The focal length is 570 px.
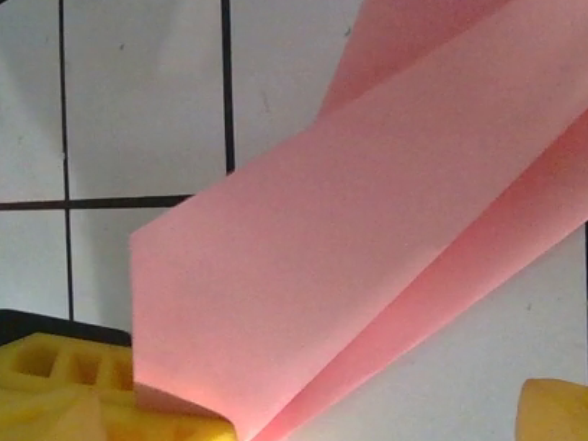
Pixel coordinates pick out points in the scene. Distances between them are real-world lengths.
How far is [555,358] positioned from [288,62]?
97 mm

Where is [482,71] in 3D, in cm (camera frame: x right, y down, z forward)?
(3.8, -3.1, 11.5)

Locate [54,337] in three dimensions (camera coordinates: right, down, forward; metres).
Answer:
(-0.063, 0.031, 0.149)

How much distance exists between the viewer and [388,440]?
0.459 ft

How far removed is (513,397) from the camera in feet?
0.391

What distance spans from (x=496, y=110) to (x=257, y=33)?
76 millimetres

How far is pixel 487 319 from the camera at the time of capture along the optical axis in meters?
0.122

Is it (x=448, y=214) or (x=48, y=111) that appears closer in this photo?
(x=448, y=214)

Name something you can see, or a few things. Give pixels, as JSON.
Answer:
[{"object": "paper plane", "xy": [410, 226]}]

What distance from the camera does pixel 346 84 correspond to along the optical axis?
14.2 centimetres

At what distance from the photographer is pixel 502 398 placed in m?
0.121

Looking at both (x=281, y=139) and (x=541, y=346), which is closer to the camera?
(x=541, y=346)

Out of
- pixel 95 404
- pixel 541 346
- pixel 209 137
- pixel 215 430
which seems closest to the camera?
pixel 95 404

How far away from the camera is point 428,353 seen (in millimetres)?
132

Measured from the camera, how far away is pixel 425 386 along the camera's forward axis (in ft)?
0.435

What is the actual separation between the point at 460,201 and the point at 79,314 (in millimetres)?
172

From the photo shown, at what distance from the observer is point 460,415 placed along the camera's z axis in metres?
0.127

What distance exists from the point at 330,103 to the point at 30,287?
185mm
